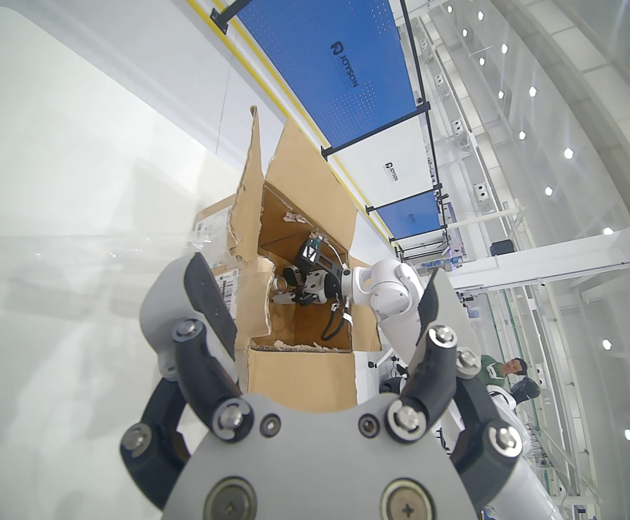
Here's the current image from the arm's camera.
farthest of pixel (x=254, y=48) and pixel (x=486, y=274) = Pixel (x=486, y=274)
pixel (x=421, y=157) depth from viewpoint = 9 ft
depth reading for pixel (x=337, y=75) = 6 ft
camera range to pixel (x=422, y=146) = 9 ft
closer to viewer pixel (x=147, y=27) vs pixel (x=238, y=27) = Pixel (x=147, y=27)
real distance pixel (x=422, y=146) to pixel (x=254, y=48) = 6 ft
